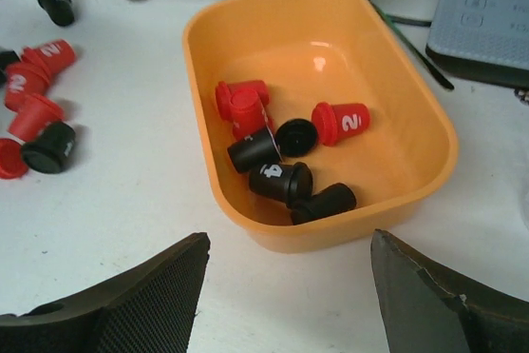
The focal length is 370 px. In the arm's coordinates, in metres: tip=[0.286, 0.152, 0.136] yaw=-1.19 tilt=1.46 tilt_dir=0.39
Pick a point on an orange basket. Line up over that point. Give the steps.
Orange basket: pixel (312, 38)
Going straight down, the gripper lands at: (300, 324)
Gap right in the image ≈ 0.020 m
Gap up in the image ≈ 0.275 m
Image right, in the arm's axes = (cos(yaw), sin(yaw)) = (cos(-1.19), sin(-1.19)) = (0.372, -0.928)
Image up, in the arm's axes = (-sin(yaw), cos(yaw)) = (0.928, 0.372)
Move = gap right × image right + gap up × image up = 0.020 × (0.372, -0.928) + 0.275 × (0.928, 0.372) = (0.263, 0.084) m
Goal = tip + move = (0.286, 0.152) + (0.263, 0.084) = (0.549, 0.236) m
Distance to move = √(0.263² + 0.084²) = 0.276 m
Already lined up (within 0.02 m)? 0.276 ≥ 0.02, so no
